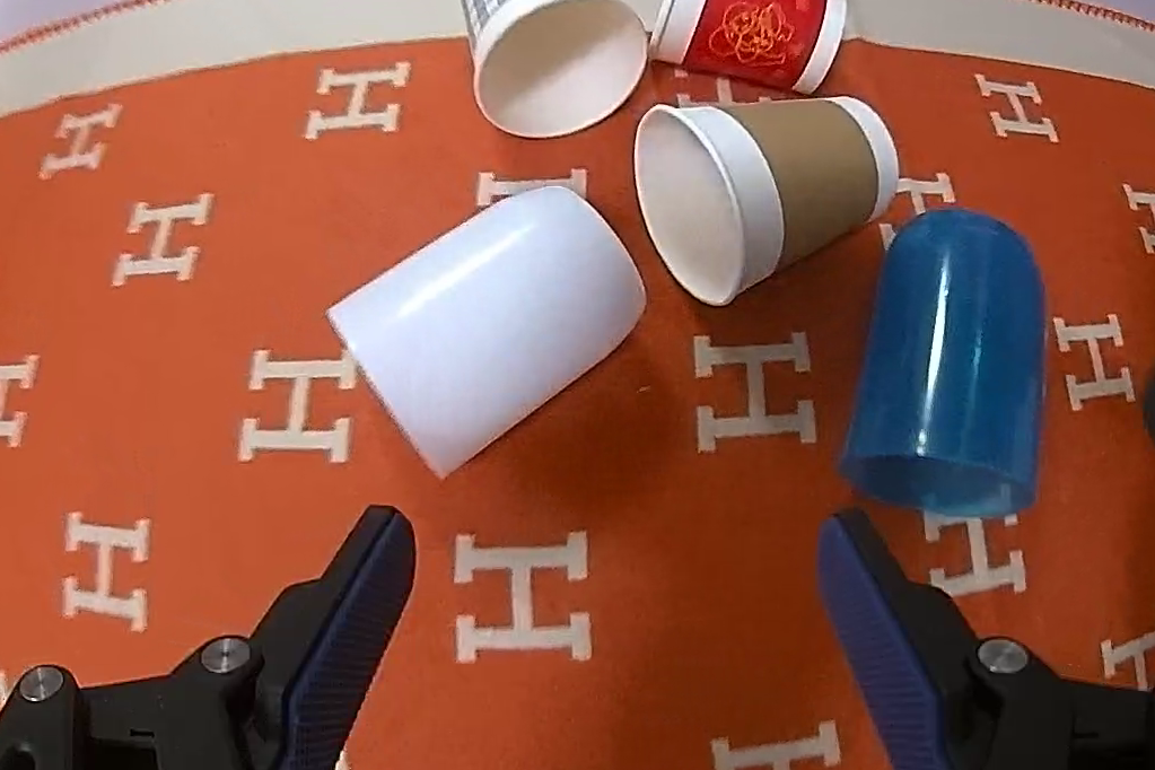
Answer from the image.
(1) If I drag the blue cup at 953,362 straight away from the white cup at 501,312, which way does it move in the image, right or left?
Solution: right
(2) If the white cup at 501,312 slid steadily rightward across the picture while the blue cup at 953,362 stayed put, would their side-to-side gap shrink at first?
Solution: yes
